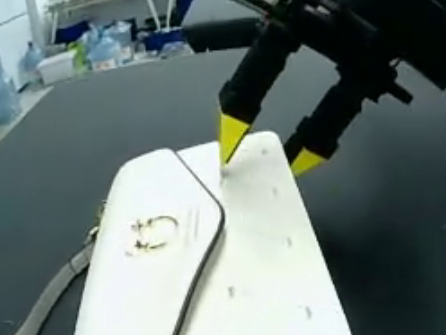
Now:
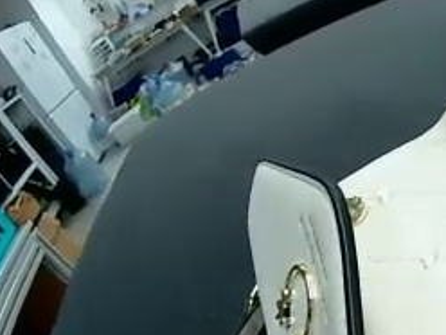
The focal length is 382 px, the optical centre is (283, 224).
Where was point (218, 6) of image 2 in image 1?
out of view
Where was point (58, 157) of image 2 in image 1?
out of view
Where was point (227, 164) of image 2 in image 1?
[108, 137]
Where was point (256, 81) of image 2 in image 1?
[171, 75]
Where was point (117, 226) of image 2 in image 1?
[11, 157]
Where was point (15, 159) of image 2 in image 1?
out of view
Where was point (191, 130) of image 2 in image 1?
[97, 98]
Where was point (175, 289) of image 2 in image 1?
[34, 217]
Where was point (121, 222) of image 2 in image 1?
[15, 155]
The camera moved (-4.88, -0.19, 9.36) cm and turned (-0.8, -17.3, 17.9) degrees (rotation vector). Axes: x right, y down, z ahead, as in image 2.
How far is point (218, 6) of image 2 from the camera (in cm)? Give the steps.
Same point in image 1: out of view, so can't triangulate
Depth by eye: about 374.9 cm
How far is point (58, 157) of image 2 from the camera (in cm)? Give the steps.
Same point in image 1: out of view, so can't triangulate
Depth by eye: about 312.9 cm
